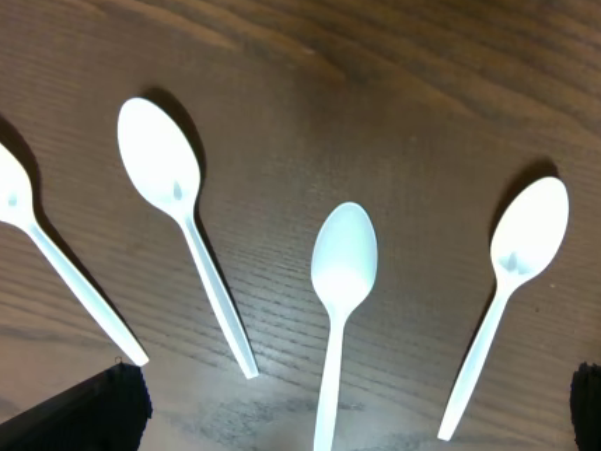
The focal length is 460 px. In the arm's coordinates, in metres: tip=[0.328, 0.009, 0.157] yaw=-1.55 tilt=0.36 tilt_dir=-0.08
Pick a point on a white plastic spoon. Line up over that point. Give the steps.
White plastic spoon: at (345, 251)
Going straight down, the gripper lands at: (339, 259)
Gap right in the image ≈ 0.002 m
Gap up in the image ≈ 0.005 m
Image right, in the arm's axes = (cos(yaw), sin(yaw)) = (cos(-1.55), sin(-1.55)) = (0.021, -1.000)
Image up, in the arm's axes = (-sin(yaw), cos(yaw)) = (1.000, 0.021)
Move = gap right · image right + gap up · image up = 0.002 · (0.021, -1.000) + 0.005 · (1.000, 0.021) = (0.005, -0.002) m
New position = tip + move = (0.328, 0.009) + (0.005, -0.002) = (0.333, 0.007) m
Length of the move = √(0.005² + (-0.002)²) = 0.005 m
Lined up to begin with (within 0.02 m)? 0.005 < 0.02, so yes
